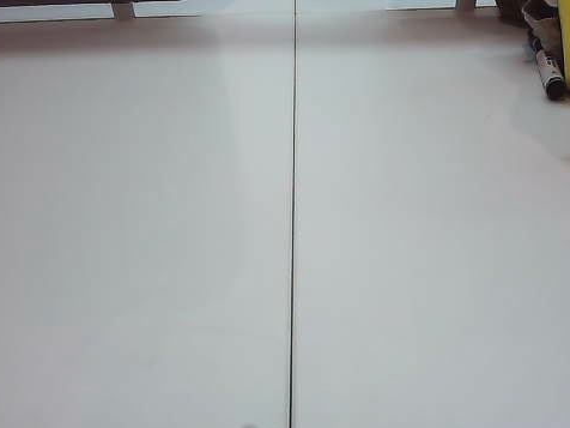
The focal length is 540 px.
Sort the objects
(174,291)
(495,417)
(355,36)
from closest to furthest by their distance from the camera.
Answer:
(495,417)
(174,291)
(355,36)

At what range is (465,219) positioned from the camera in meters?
0.32

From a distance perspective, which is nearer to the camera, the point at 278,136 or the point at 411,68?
the point at 278,136

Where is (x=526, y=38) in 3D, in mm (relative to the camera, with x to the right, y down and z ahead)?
(249, -181, 556)

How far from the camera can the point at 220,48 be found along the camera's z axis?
571mm

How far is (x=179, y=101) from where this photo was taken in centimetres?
47.2

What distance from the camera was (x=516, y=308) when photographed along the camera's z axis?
0.852 feet

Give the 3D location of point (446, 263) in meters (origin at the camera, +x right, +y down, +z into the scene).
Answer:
(0.087, 0.027, 0.290)

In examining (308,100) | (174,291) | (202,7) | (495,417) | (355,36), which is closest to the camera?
(495,417)

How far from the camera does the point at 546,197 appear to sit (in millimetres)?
332

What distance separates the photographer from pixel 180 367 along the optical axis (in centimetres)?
24.6

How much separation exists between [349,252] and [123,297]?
4.77 inches

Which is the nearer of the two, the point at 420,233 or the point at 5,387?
the point at 5,387

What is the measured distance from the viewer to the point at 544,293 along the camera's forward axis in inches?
10.50

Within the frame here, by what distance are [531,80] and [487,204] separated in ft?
0.66

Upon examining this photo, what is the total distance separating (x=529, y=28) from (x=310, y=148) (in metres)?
0.30

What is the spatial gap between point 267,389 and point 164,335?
6.0 centimetres

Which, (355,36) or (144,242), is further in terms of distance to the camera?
(355,36)

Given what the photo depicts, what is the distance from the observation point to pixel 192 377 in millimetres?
241

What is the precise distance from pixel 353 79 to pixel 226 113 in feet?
0.41

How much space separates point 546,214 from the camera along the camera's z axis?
1.045 feet

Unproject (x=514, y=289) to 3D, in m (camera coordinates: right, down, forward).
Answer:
(0.117, 0.038, 0.270)

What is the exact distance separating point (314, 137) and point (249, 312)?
18.0 cm
